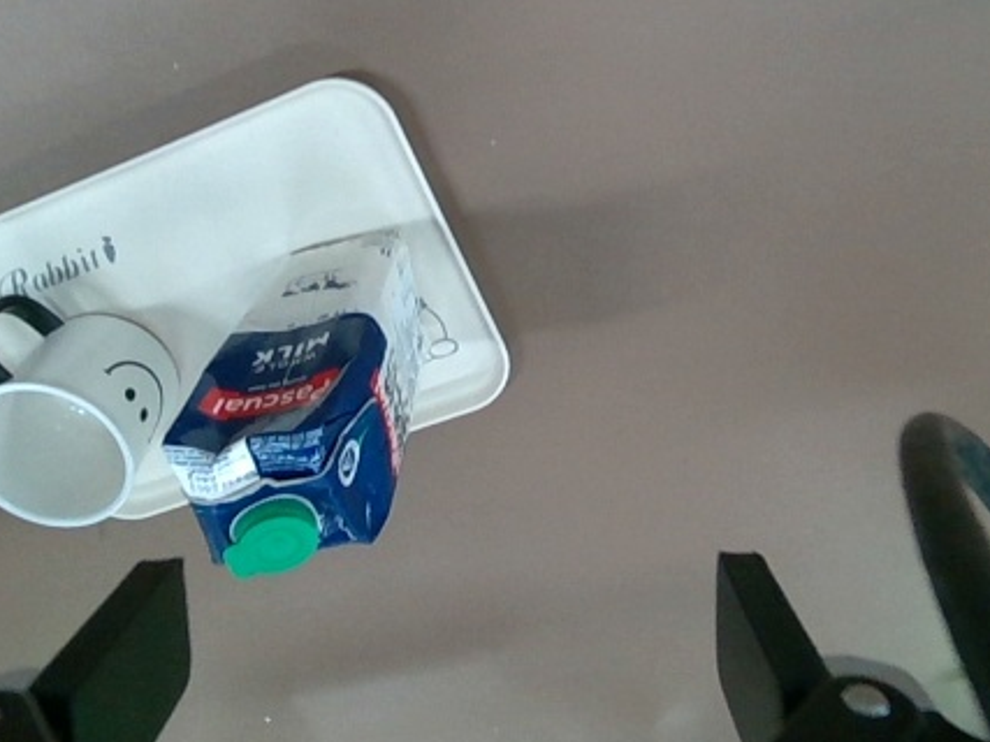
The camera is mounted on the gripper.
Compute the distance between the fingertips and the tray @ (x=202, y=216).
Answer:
About 38.8 cm.
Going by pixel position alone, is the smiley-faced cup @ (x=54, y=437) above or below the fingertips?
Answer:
Above.
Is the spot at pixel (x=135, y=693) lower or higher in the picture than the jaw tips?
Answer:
Lower.
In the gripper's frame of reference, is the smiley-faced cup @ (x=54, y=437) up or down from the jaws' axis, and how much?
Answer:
Down by 9.7 cm.
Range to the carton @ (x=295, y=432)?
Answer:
About 32.8 cm.
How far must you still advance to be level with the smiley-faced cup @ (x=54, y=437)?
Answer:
About 35.6 cm.
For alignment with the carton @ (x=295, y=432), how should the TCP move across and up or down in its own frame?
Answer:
Left by 6.6 cm, down by 2.9 cm.
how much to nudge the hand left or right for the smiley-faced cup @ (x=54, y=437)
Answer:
Left by 25.5 cm.
